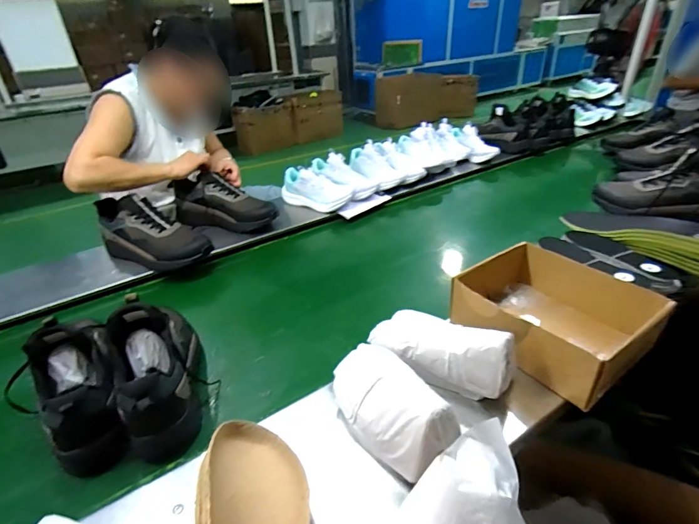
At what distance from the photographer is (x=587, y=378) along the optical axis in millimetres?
527

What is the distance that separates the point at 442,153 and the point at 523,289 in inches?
31.16

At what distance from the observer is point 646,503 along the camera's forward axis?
72.8 cm

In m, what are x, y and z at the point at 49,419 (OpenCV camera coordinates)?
(-0.388, 0.203, 0.501)

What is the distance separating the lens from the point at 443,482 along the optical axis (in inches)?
10.60

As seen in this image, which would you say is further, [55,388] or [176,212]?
[176,212]

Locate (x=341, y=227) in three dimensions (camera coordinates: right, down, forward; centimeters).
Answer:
(-2.5, -10.4, 116.3)

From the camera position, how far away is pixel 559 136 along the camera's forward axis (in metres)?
1.592

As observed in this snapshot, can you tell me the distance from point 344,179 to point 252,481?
95.1 cm

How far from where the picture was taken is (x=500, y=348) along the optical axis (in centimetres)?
54.0

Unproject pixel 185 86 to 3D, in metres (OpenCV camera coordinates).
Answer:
(-0.457, -0.487, 1.079)

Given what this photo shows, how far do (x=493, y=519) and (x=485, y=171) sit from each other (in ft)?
4.486

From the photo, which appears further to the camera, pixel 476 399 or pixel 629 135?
pixel 629 135

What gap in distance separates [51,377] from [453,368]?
595mm

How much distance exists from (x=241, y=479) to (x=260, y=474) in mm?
24

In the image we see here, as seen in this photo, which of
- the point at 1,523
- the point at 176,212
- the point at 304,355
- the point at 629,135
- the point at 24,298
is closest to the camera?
the point at 1,523

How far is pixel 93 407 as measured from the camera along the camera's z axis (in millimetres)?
536

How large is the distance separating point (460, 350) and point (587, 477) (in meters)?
0.465

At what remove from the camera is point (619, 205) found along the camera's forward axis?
3.343 ft

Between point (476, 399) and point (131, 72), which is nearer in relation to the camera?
point (476, 399)

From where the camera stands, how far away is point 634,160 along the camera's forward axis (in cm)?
133.9

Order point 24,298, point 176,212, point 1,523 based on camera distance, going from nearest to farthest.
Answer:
point 1,523
point 24,298
point 176,212

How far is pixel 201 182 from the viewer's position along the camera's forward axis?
1.064 metres
